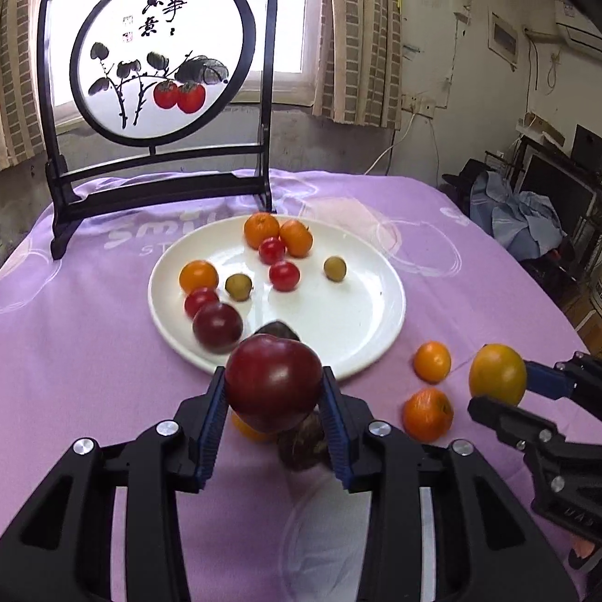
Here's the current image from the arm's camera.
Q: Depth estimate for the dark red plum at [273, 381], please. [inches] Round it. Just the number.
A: 4
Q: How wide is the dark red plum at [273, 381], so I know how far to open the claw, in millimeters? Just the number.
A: 36
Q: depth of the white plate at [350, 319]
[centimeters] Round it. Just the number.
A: 27
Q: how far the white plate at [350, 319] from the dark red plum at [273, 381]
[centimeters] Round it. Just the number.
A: 19
